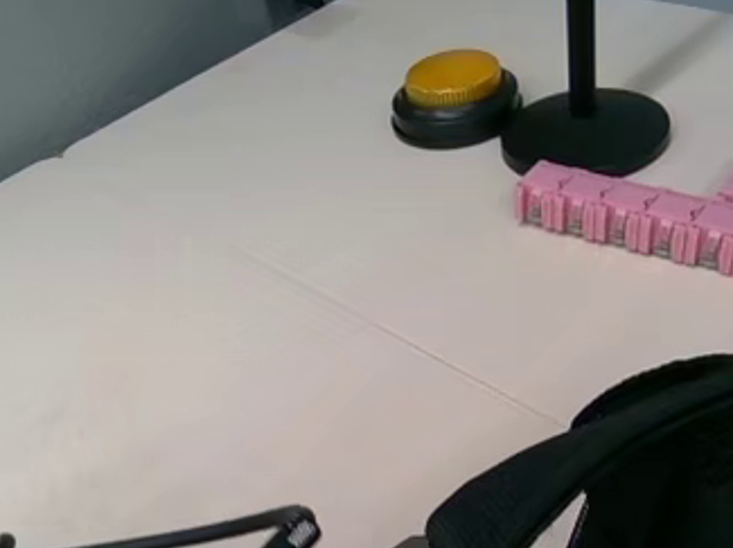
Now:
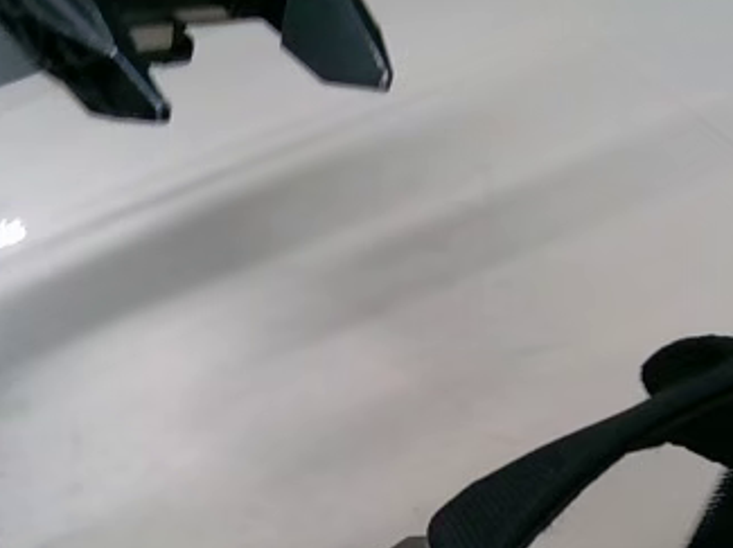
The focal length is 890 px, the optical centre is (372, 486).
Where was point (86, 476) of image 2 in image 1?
out of view
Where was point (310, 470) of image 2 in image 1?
out of view
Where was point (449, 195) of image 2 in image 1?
[89, 419]
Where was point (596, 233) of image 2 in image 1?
[234, 423]
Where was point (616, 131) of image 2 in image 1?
[234, 319]
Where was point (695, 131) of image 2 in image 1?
[304, 303]
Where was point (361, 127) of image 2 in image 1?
out of view
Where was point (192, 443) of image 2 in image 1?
out of view
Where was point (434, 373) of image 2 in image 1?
out of view
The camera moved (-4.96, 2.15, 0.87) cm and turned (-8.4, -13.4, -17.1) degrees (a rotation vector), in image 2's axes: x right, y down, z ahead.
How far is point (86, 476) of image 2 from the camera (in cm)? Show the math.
Same point in image 1: out of view, so can't triangulate
Depth by eye ≈ 35.4 cm
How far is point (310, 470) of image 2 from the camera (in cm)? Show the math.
Same point in image 1: out of view, so can't triangulate
Depth by eye ≈ 33.9 cm
